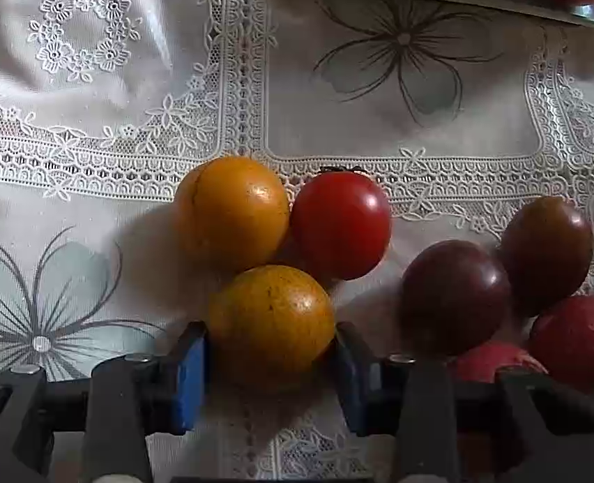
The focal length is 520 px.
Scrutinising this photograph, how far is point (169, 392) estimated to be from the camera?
102mm

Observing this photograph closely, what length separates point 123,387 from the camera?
9.0 centimetres

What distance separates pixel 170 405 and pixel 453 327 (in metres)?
0.091

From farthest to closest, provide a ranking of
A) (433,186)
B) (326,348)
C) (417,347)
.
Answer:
(433,186) → (417,347) → (326,348)

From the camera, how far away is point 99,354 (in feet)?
0.486

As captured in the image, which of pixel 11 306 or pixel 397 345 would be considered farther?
pixel 397 345

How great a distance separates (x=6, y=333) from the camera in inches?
5.50

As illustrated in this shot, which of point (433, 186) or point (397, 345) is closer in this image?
point (397, 345)

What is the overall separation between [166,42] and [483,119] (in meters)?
0.133

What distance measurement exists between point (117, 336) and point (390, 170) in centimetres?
11.4

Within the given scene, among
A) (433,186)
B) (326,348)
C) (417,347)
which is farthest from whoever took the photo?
(433,186)

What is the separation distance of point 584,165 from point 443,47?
0.079m

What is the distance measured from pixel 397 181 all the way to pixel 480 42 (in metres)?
0.076

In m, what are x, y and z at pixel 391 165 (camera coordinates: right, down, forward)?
(0.036, -0.029, 0.193)

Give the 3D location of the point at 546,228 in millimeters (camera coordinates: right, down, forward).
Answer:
(86, -4, 165)

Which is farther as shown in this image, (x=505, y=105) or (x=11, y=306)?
(x=505, y=105)

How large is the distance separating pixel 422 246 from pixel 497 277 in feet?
0.110

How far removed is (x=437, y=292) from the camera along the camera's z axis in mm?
155

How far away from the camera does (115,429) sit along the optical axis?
0.076 meters

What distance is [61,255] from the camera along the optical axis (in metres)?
0.157

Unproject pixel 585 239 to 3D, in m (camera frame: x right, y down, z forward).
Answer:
(0.102, 0.000, 0.164)

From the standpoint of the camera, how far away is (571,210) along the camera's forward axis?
0.546 ft

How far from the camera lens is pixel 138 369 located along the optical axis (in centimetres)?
10.2
